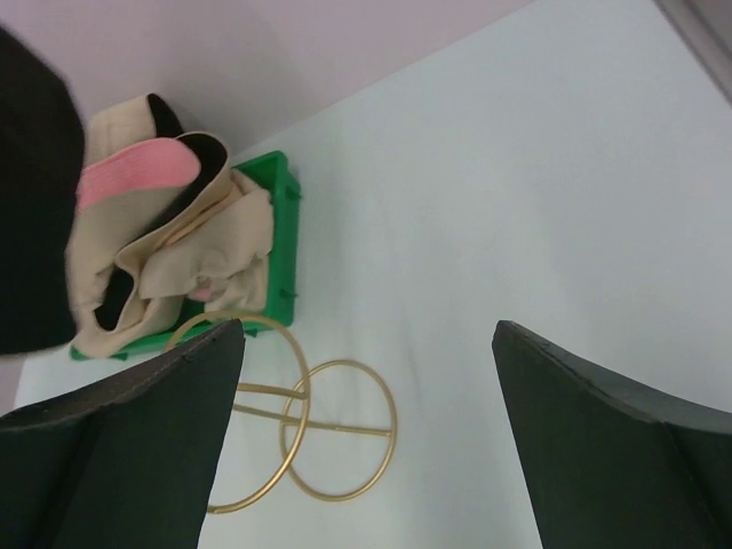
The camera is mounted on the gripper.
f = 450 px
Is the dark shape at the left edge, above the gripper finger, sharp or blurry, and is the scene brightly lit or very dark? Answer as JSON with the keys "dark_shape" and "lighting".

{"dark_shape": "blurry", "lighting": "brightly lit"}

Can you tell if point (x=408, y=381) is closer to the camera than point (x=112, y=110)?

Yes.

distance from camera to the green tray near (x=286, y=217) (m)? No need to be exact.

Approximately 0.58 m.

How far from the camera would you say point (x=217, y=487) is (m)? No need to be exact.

Approximately 0.53 m.

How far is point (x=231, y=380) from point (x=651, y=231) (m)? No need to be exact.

Approximately 0.41 m.

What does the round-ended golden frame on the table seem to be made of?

It seems to be made of gold-coloured metal wire.

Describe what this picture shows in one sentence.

Dark gripper fingers reach over a white surface holding a gold wire frame with round ends, beside a green tray filled with beige, pink and black folded cloth.

